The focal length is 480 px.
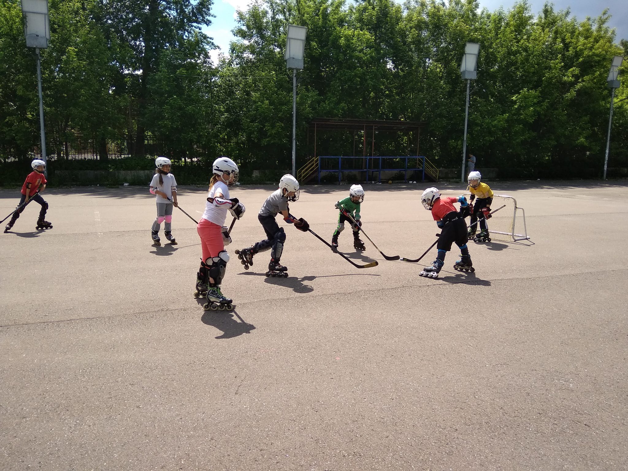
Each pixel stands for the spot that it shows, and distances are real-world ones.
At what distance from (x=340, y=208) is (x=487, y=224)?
3.93 meters

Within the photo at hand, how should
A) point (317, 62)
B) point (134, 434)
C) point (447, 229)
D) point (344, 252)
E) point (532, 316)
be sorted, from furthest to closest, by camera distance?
point (317, 62) → point (344, 252) → point (447, 229) → point (532, 316) → point (134, 434)

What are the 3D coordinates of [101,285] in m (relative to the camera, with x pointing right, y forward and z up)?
(-3.07, 6.92, -0.72)

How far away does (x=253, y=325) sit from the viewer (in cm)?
548

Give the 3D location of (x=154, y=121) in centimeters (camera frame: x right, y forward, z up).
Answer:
(-828, 2480, 590)

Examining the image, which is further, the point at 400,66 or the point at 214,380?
the point at 400,66

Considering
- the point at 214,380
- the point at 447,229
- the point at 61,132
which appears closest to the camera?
the point at 214,380

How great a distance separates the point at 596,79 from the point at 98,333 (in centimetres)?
3368

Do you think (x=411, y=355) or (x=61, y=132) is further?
(x=61, y=132)

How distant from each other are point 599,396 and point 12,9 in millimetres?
26284

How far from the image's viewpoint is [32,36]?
20125 mm

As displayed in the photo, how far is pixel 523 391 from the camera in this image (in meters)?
4.09

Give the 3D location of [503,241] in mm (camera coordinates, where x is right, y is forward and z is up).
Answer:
(4324, 10906, -129)

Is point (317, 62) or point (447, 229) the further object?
point (317, 62)

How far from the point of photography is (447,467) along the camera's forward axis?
3.12m

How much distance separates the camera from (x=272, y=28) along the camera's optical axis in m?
28.4

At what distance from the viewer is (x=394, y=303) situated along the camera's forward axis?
6348 millimetres

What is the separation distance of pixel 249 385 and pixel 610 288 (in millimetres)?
5928

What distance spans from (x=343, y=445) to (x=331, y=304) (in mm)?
2982

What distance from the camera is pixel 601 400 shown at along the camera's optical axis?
3.97 meters

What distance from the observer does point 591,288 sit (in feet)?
23.6

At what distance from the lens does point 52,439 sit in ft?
10.9

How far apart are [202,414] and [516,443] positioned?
7.56ft
